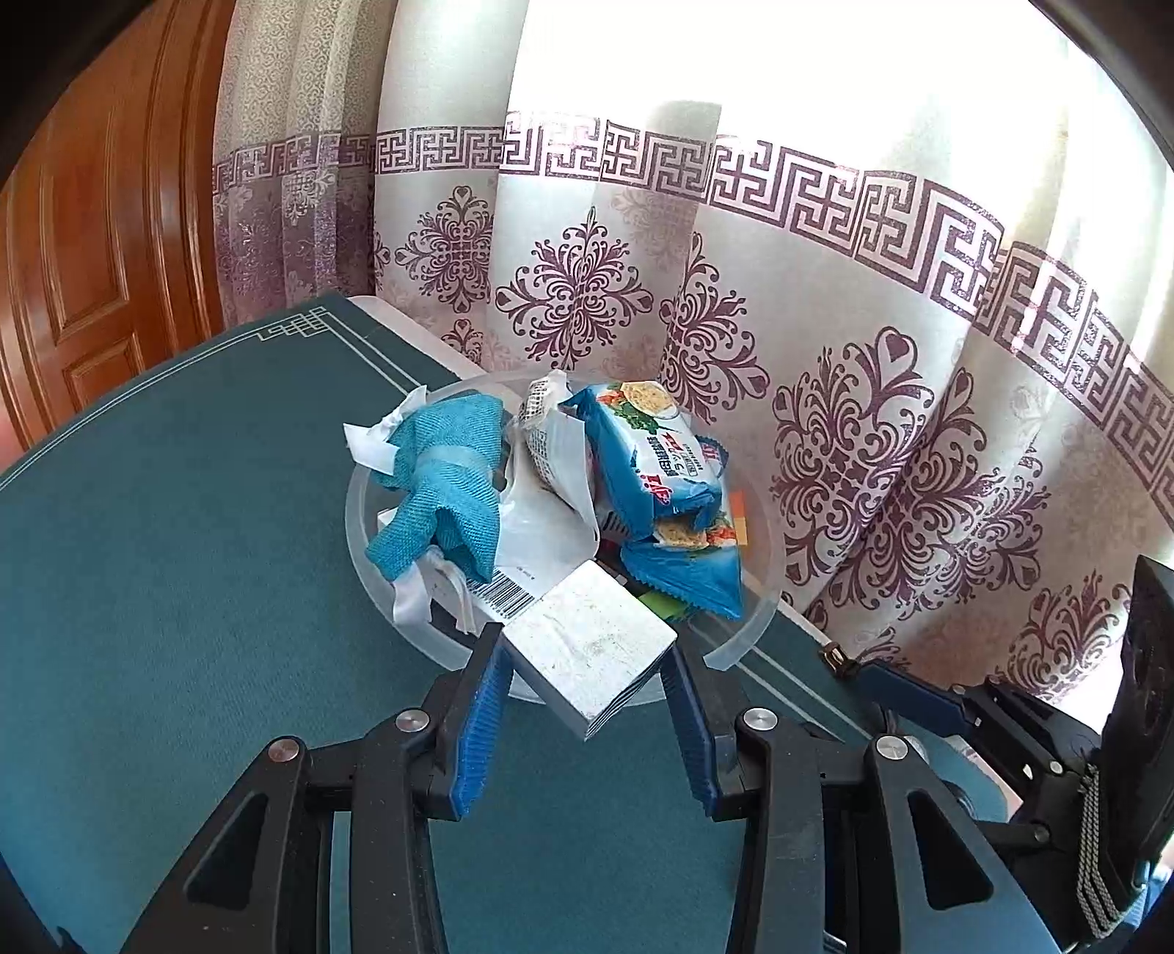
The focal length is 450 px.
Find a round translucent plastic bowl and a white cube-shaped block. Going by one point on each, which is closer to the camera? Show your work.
Round translucent plastic bowl: at (756, 597), depth ~ 20.2 cm
White cube-shaped block: at (588, 643), depth ~ 9.9 cm
Compare the depths: 9.9 < 20.2
Answer: white cube-shaped block
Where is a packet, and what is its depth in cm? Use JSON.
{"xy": [654, 468], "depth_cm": 17.9}
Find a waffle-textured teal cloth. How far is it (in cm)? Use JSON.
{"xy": [450, 442], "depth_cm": 18.3}
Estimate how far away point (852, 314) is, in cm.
16.6
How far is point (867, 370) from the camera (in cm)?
16.4
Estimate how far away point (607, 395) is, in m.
0.208
